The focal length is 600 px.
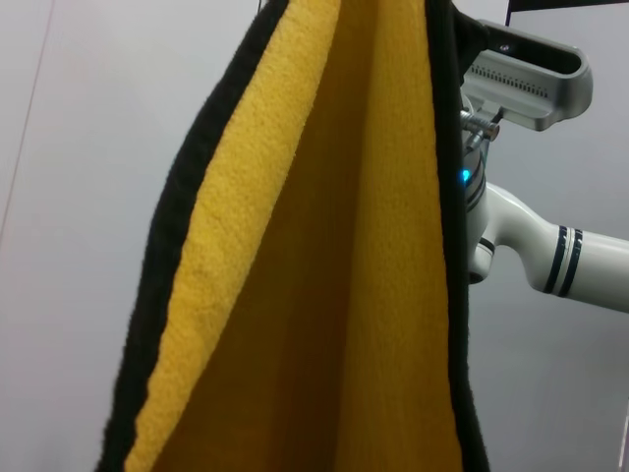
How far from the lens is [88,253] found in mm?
684

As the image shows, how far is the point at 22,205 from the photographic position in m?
0.598

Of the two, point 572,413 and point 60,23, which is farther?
point 572,413

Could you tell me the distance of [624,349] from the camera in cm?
102.9

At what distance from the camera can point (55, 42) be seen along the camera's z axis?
614 mm

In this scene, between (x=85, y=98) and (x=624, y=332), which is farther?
(x=624, y=332)

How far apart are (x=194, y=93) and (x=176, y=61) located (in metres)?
0.054

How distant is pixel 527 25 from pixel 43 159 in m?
1.247

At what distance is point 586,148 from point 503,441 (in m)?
0.606

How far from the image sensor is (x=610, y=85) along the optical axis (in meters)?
1.267

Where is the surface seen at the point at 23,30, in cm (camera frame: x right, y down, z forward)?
(-27.2, -19.9, 57.7)

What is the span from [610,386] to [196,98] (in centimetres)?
83.1

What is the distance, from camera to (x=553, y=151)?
125.2 cm

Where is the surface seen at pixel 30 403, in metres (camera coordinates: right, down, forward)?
(-0.289, 0.173, 0.632)

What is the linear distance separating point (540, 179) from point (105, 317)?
36.02 inches

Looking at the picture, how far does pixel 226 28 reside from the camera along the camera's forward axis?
89.5 cm

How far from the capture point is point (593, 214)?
1167 mm

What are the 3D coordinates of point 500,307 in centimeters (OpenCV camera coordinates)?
(33.2, 11.8, 103.7)

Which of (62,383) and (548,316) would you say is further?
(548,316)

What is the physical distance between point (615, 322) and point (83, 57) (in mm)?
917

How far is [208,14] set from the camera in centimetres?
85.2
